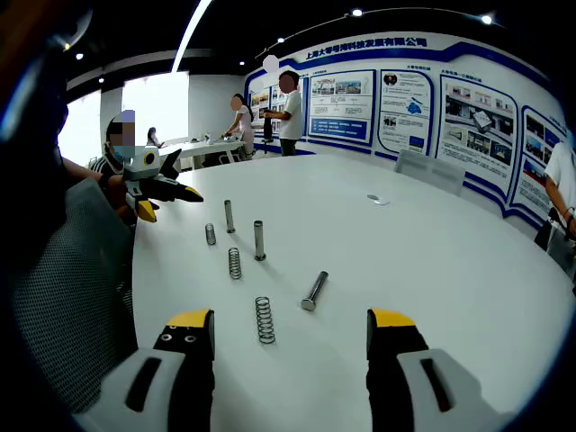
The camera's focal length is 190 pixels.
Question: Report the depth value at pixel 249,84. Use mm.
Answer: 3757 millimetres

Question: How far does the camera sit from pixel 140,222 in mm?
Answer: 341 millimetres

Question: For this image, determine the depth of pixel 319,251. Use mm.
Answer: 289 millimetres

Question: Work out how far pixel 326,61 is from the camera's viewpoint. Use mm.
Answer: 2083 millimetres

Question: From the camera's point of view, is pixel 150,260 more than 570 millimetres away? Answer yes or no.
Answer: No

Question: Is the camera closer to pixel 358,100 than to pixel 250,365? Answer yes or no.
Answer: No

Question: Estimate the real-world distance between pixel 140,222 and pixel 358,100. Use mm.
Answer: 2619 millimetres

Question: How far is pixel 319,251 located from pixel 249,84 in mm?
Answer: 5062 millimetres

